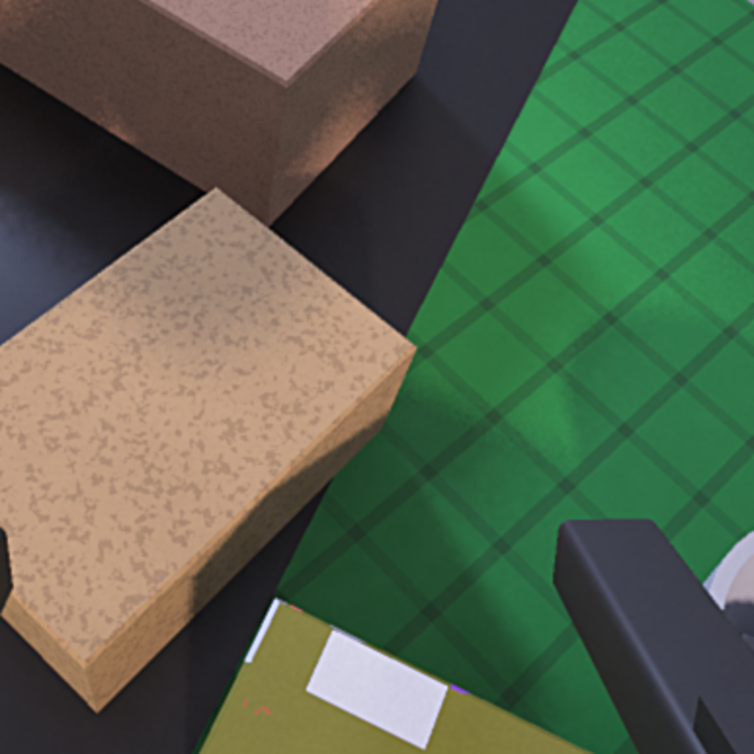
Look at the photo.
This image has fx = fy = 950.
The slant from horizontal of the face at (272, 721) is 0°.
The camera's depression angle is 57°.
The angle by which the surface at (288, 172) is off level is 90°.
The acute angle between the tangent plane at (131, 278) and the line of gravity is 90°.
